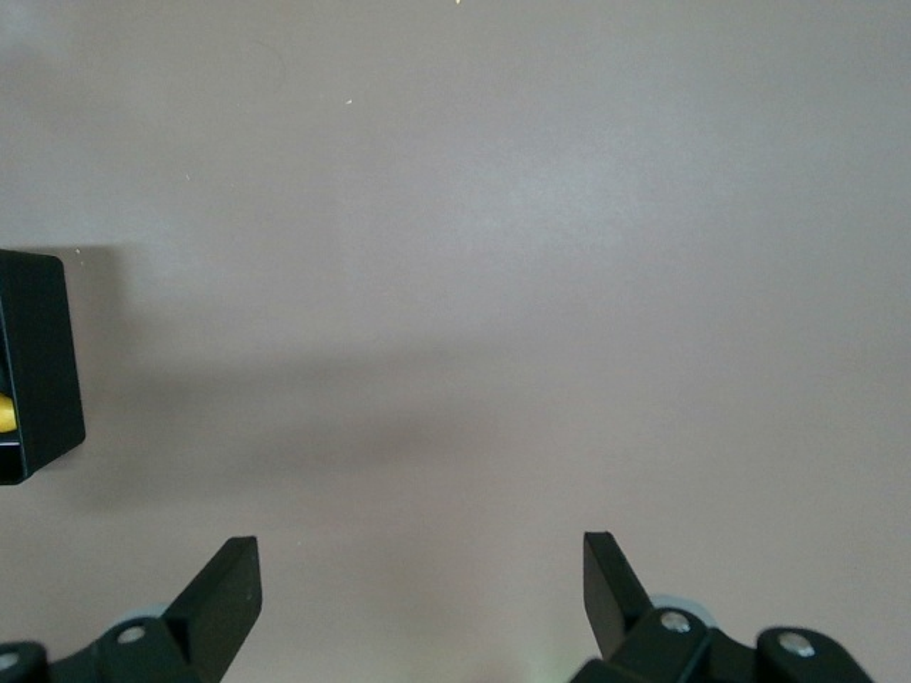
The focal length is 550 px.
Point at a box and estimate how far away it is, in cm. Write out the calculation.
Location: (36, 363)
Endpoints: (42, 255), (42, 467)
Span in the image = 467 - 255 = 212 px
True span: about 22.4 cm
Depth = focal length * true span / span in the image = 550 * 22.4 / 212 = 58.1 cm
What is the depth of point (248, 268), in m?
0.618
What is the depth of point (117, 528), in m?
0.670
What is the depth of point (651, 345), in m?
0.618
